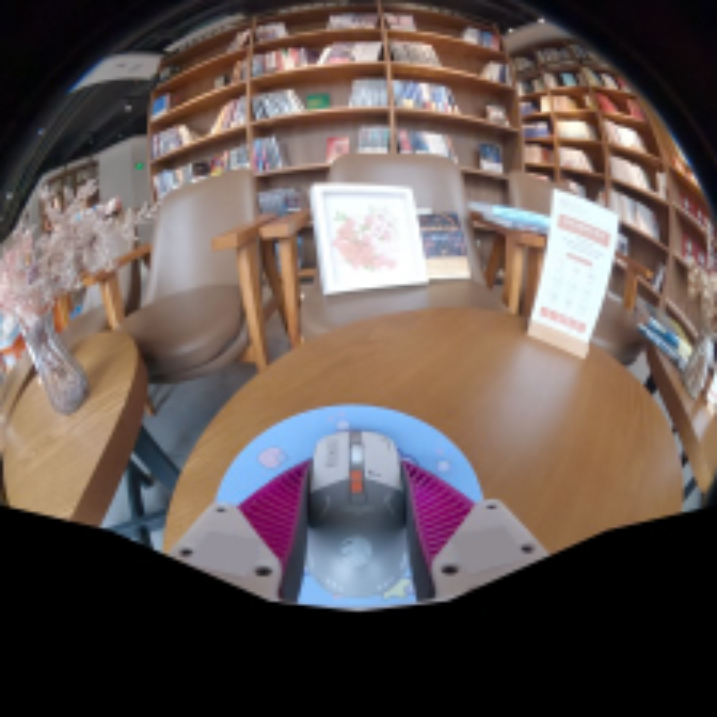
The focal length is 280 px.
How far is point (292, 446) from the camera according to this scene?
0.732ft

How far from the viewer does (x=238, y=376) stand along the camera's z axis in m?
1.10

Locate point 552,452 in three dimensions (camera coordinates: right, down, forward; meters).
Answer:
(0.177, 0.087, 0.199)

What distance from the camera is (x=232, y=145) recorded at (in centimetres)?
138.6

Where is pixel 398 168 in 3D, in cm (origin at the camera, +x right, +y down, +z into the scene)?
(13.0, -62.0, 75.8)

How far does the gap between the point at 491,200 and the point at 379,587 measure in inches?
87.97

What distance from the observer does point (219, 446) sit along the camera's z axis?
0.22 m

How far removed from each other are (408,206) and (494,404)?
25.35 inches

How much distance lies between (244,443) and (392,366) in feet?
0.57

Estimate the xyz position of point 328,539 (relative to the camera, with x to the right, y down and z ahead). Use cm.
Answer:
(-1.5, 9.1, 11.8)

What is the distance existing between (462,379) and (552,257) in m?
0.22

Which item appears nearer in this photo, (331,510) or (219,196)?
(331,510)

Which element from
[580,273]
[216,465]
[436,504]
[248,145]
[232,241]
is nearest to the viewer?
[436,504]

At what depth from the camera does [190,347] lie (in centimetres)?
55.1

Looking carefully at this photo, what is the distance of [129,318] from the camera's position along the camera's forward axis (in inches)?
27.37

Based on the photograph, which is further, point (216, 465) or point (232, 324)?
point (232, 324)

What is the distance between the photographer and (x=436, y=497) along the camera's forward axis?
0.366ft

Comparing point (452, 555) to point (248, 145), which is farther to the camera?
point (248, 145)

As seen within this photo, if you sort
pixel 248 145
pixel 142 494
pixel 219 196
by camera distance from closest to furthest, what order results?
pixel 142 494 → pixel 219 196 → pixel 248 145

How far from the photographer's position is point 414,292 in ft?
2.24

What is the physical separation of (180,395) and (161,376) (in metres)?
0.55

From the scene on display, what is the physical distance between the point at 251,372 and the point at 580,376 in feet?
3.69

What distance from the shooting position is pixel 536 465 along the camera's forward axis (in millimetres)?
192
